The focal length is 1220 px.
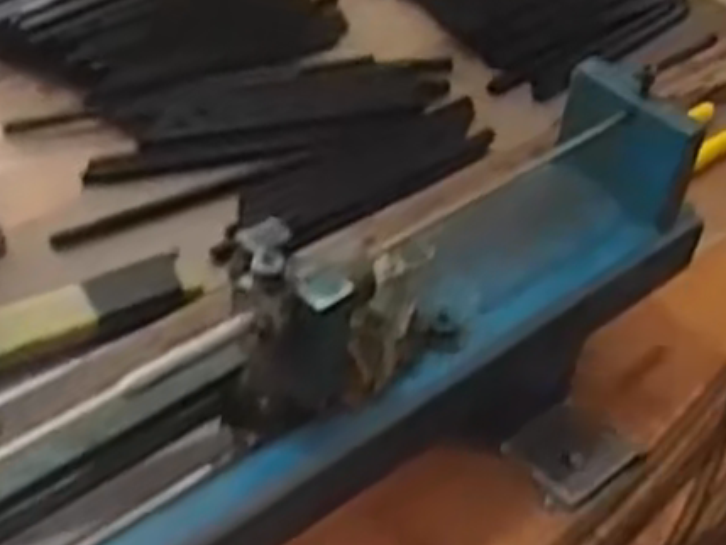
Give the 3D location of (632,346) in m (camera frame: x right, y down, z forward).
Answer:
(0.143, 0.039, 0.653)

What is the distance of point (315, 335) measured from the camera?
489 millimetres

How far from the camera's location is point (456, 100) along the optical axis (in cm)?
80.7

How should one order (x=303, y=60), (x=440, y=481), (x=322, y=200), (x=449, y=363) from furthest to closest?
(x=303, y=60), (x=322, y=200), (x=440, y=481), (x=449, y=363)

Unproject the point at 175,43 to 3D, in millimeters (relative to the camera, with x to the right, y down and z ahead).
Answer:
(-122, -149, 787)

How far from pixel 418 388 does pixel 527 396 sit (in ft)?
0.38

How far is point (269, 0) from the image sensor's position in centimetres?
82.9

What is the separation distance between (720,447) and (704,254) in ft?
0.47

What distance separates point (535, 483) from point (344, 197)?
8.92 inches

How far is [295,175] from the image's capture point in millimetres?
741

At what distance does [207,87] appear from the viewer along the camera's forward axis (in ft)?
2.57

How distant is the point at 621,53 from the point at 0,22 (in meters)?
0.44

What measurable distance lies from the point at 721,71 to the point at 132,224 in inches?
17.04

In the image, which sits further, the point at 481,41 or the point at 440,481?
the point at 481,41

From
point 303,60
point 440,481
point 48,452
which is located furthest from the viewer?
point 303,60

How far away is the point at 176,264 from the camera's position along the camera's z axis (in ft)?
2.15

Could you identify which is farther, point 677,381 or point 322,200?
point 322,200

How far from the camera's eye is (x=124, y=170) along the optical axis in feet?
2.38

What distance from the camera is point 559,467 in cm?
59.7

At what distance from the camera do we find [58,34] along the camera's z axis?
757mm

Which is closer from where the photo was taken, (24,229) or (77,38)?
(24,229)

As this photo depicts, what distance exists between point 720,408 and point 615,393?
54mm

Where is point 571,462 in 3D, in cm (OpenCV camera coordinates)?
(10.1, 9.2, 59.7)
